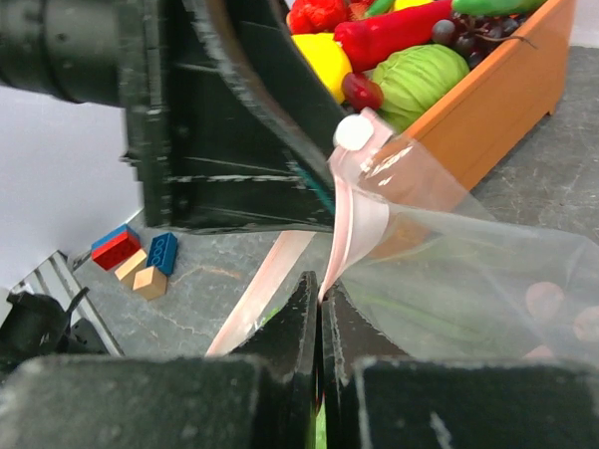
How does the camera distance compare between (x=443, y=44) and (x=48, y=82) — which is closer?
(x=48, y=82)

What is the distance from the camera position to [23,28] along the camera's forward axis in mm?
165

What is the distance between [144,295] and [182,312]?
70 mm

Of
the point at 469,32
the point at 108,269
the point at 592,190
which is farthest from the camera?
the point at 108,269

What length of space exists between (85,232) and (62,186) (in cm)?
9.4

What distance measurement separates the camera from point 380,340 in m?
0.09

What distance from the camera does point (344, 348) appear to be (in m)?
0.08

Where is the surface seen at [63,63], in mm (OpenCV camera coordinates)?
(-90, -61, 169)

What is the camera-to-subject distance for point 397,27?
0.38 meters

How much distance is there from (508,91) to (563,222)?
0.14 meters

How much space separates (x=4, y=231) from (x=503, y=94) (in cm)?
75.1

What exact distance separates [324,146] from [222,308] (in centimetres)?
40.6

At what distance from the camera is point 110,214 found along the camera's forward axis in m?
0.81

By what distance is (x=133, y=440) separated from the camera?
0.03 metres

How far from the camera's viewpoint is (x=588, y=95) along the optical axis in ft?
1.67

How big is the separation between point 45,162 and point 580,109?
0.78m

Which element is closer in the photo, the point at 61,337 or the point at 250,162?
the point at 250,162

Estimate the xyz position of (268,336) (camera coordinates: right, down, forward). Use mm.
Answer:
(-6, 23, 89)

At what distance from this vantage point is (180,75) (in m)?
0.14

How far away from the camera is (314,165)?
0.16 m

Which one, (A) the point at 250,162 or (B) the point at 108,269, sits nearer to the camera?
(A) the point at 250,162

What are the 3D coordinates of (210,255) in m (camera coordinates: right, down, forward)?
(-0.121, 0.043, 0.604)

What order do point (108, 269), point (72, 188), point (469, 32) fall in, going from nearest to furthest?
point (469, 32) < point (108, 269) < point (72, 188)
